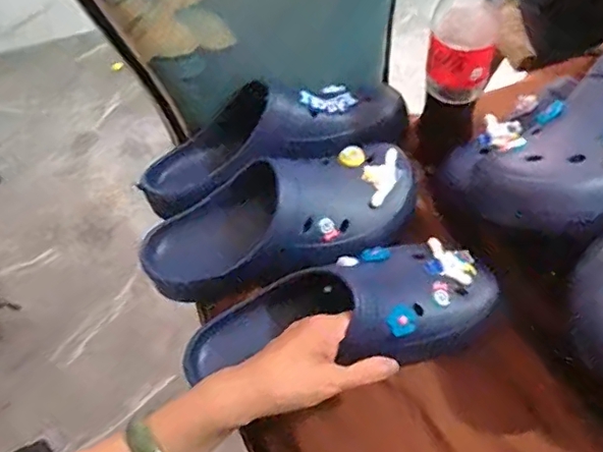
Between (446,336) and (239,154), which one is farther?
(239,154)

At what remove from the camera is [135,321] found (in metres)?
1.260

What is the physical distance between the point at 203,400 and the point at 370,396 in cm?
15.0

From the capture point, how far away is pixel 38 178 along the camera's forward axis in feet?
4.850

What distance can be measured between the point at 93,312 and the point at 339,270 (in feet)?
3.010

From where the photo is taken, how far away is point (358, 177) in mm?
565

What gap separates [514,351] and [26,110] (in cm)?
151.4

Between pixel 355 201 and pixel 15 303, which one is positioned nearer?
pixel 355 201

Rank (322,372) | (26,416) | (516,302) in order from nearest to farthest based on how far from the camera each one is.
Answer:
(322,372), (516,302), (26,416)

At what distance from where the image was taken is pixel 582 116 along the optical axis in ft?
1.561

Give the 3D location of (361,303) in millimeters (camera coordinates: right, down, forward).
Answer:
(48, 62, 452)

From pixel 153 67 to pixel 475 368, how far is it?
420 mm

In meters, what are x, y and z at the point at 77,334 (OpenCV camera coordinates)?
(-0.458, 0.227, 1.231)

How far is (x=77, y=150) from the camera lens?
1522 mm

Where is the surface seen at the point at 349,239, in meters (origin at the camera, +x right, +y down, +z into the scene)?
(0.047, 0.014, 0.543)

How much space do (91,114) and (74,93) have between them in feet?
0.274

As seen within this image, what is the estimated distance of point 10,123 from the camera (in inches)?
62.99

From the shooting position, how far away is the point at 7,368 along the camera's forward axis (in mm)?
1194

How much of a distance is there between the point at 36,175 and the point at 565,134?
1338mm

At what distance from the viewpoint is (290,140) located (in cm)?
58.8

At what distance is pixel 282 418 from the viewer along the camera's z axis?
0.483 m

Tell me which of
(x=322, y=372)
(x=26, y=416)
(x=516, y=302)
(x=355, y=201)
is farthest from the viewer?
(x=26, y=416)
